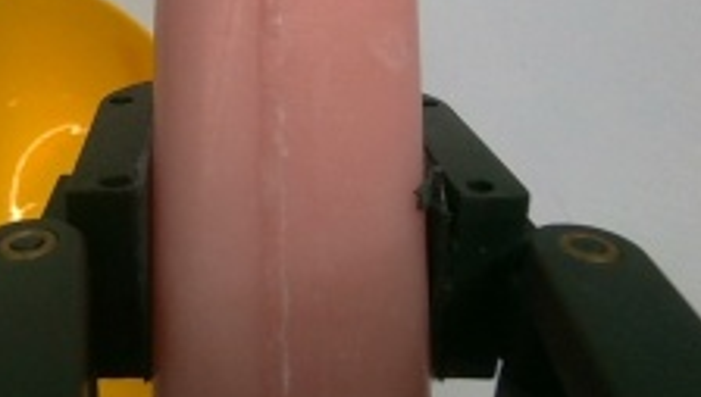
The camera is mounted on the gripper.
depth from camera for pixel 161,236
Give it in cm.
roughly 8.0 centimeters

Depth of the yellow bowl-like scoop at 7,148 minus depth of the pink sausage-shaped toy at 283,217? Give it in cm.
roughly 7.9 centimeters

Could you check if pixel 311,132 is closer to the camera than 20 centimeters? (yes/no)
yes

What's the z-distance of pixel 367,204 from the camera? Give it in cm.
roughly 8.1 centimeters

How far does the camera sit from pixel 699,198? Give it in cm.
roughly 24.3 centimeters

Check if pixel 608,267 is closer to camera than pixel 489,7. (yes/no)
yes

What distance separates pixel 355,195 from the camera? Give it in cm.
roughly 8.0 centimeters

